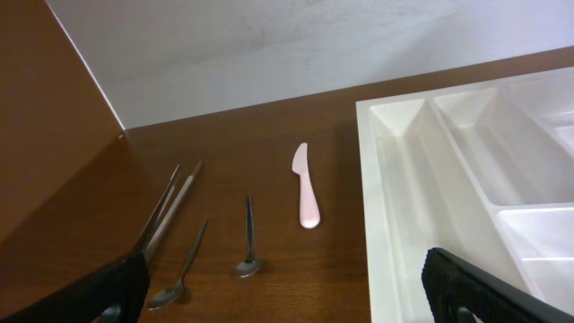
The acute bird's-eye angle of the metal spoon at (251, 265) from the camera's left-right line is 89 deg.
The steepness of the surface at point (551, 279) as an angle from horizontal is 1 deg.
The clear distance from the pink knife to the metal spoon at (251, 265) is 2.0 inches.
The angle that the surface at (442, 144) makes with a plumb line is 7 deg.
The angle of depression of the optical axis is 34 deg.
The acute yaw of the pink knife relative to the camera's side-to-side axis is 88 deg.
